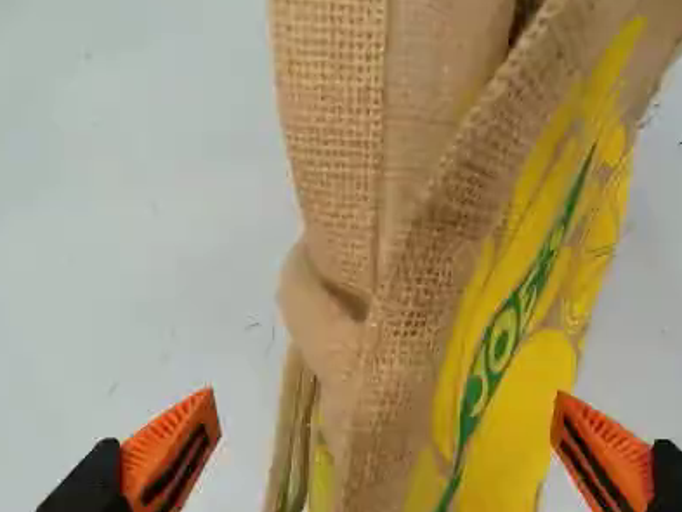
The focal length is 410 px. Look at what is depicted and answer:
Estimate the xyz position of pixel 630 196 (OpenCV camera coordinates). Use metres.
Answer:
(0.228, -0.047, 0.313)

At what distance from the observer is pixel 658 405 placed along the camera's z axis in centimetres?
31.1

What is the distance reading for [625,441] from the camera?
12.5cm

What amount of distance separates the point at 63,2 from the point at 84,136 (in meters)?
0.123

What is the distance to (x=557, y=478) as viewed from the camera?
1.108 feet

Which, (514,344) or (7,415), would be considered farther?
(7,415)

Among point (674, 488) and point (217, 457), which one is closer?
point (674, 488)

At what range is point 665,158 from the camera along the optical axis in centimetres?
30.5

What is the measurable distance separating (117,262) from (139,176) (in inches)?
3.71

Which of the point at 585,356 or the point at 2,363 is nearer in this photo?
the point at 585,356

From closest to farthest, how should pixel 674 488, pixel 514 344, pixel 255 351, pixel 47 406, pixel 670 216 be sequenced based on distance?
pixel 674 488, pixel 514 344, pixel 670 216, pixel 255 351, pixel 47 406

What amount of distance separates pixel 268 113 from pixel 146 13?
14.8 centimetres

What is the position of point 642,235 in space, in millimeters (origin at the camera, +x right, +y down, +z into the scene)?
(240, -18, 311)

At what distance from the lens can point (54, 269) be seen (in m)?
0.489

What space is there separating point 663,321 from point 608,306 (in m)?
0.045

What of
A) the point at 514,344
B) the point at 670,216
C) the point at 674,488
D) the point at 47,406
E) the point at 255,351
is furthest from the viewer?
the point at 47,406

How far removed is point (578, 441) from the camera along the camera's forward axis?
138 mm

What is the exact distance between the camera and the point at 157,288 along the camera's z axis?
17.73 inches

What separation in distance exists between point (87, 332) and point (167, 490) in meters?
0.415

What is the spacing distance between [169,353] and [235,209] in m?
0.173

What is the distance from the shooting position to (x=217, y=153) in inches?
16.42

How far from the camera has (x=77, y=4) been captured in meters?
0.450

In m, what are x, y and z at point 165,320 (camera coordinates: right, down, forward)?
(-0.182, 0.069, 0.451)
